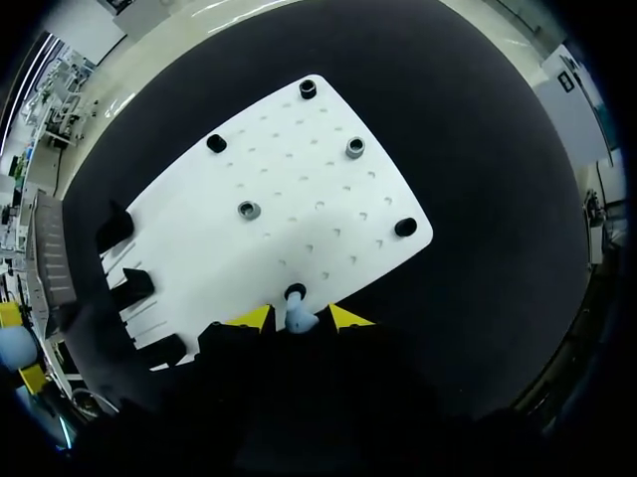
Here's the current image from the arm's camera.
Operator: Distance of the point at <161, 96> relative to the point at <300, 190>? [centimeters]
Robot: Approximately 21cm.
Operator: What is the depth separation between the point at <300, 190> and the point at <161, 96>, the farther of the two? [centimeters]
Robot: Approximately 3cm.
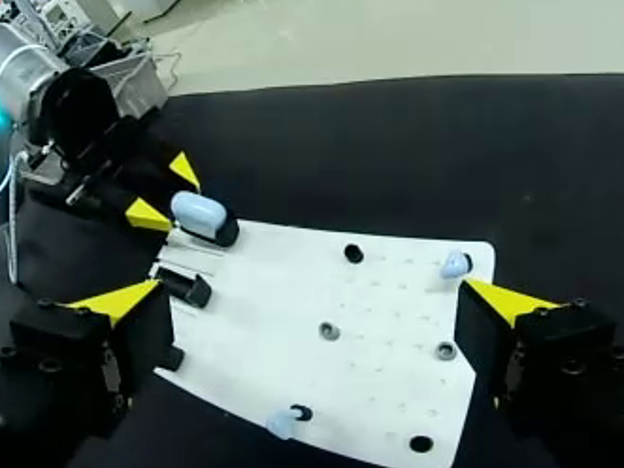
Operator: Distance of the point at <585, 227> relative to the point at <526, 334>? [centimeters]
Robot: Approximately 22cm.
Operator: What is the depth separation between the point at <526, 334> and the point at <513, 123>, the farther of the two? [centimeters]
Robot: Approximately 22cm.
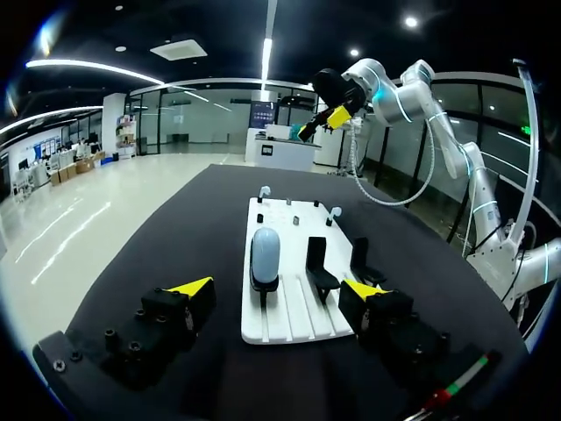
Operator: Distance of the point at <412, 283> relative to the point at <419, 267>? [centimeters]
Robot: Approximately 6cm.
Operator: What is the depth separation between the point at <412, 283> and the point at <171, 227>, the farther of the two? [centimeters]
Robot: Approximately 7cm.
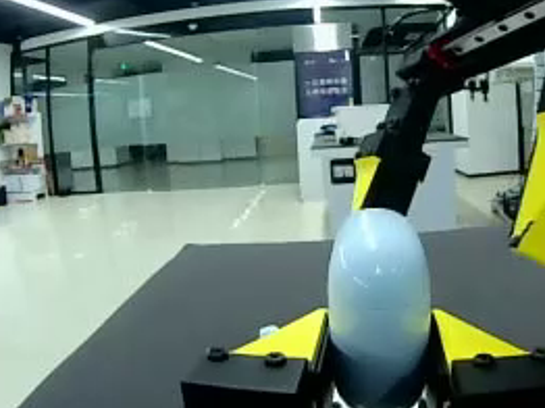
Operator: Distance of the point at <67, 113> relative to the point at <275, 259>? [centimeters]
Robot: Approximately 567cm.
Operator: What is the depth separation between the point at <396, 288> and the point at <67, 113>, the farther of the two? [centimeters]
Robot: Approximately 534cm.
